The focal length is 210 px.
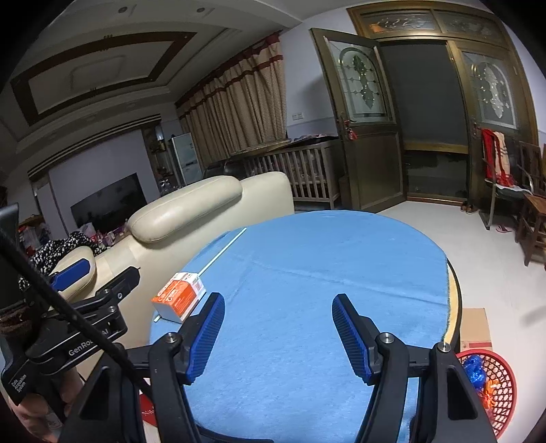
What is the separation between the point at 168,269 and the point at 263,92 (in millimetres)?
3151

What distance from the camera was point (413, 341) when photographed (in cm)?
32.4

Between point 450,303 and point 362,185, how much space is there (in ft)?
6.197

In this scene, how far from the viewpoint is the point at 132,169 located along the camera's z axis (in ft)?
11.106

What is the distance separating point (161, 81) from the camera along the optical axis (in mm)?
2707

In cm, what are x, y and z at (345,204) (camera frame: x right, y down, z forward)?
(81.8, -39.6, 239.4)

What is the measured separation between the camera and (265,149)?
2.504 meters

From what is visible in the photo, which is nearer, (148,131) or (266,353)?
(266,353)

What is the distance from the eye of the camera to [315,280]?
0.590 meters

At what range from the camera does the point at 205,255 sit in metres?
0.817

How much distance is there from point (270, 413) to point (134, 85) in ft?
15.024

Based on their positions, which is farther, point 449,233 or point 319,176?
point 319,176

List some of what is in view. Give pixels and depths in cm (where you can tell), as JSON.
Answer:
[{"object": "red mesh basket", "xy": [498, 393]}, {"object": "carton", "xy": [179, 296]}, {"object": "cardboard box", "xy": [476, 329]}, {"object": "stick", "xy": [222, 250], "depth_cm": 85.5}]

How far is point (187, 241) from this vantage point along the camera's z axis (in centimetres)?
75.9

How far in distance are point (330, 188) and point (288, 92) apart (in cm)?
166.3

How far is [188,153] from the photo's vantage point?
4039 millimetres

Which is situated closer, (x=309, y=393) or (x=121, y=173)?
(x=309, y=393)

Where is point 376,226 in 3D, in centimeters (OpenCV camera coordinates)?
(39.6, -4.5, 77.0)
